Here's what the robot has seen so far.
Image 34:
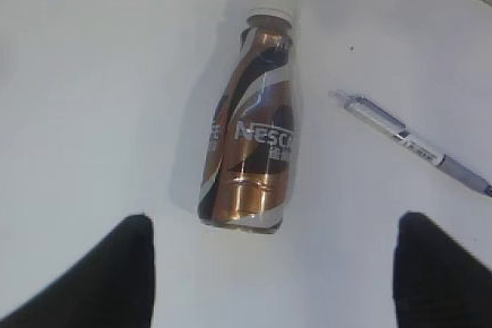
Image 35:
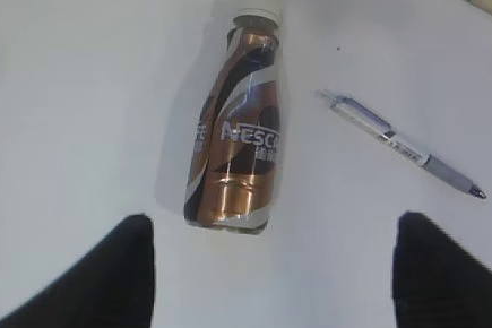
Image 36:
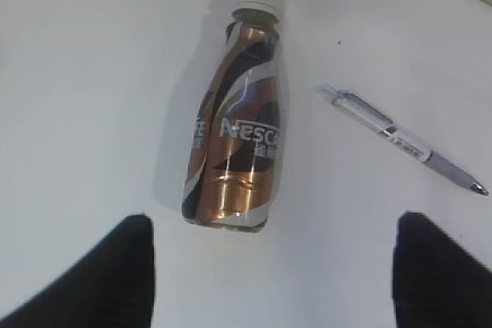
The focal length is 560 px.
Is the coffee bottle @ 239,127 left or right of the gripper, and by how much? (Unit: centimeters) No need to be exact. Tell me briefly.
2cm to the left, roughly.
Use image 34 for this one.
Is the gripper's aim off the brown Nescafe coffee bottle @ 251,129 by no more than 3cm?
No.
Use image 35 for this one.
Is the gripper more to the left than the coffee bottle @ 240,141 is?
No.
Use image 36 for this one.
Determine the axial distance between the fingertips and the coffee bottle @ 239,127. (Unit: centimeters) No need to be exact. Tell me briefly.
About 22cm along the axis.
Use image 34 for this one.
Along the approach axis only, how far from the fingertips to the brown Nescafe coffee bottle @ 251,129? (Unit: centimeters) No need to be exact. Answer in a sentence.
I'd say 23cm.
